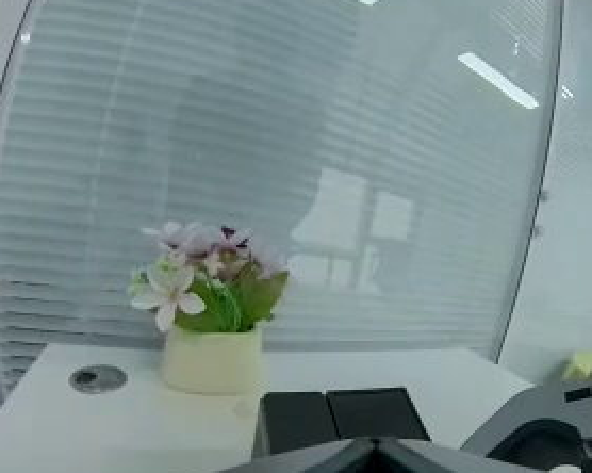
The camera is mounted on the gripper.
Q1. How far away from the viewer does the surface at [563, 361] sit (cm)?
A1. Roughly 78.4 centimetres.

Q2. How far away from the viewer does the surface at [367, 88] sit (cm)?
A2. Roughly 51.8 centimetres.

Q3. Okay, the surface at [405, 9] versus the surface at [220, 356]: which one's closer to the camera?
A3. The surface at [220, 356].

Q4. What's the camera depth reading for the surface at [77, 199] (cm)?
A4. Roughly 42.3 centimetres.

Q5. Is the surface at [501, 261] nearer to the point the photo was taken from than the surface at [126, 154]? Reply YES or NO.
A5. NO.

